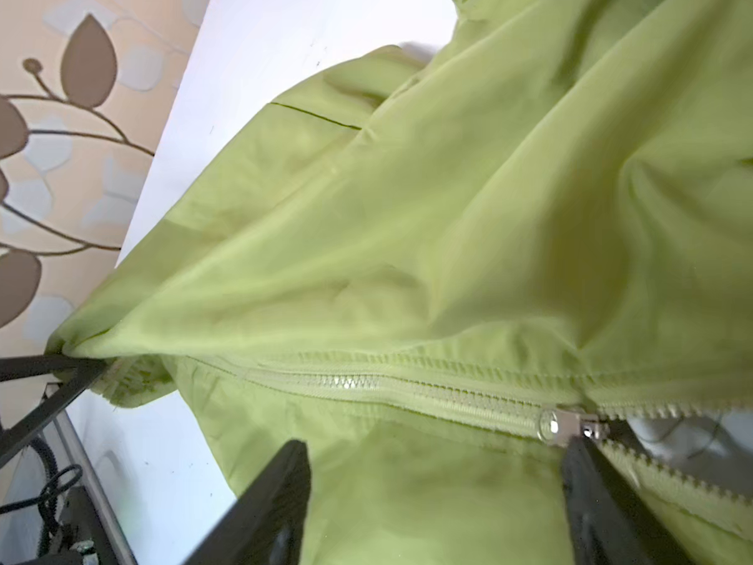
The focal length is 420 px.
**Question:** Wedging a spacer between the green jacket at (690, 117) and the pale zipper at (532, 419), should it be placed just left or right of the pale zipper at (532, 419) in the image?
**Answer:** Right

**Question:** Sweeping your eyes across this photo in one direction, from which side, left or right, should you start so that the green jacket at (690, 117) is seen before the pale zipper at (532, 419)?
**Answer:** Right

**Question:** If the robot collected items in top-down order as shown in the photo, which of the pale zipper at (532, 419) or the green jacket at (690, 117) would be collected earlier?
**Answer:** The green jacket

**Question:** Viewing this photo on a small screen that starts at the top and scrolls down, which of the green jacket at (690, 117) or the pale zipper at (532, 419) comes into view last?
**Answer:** The pale zipper

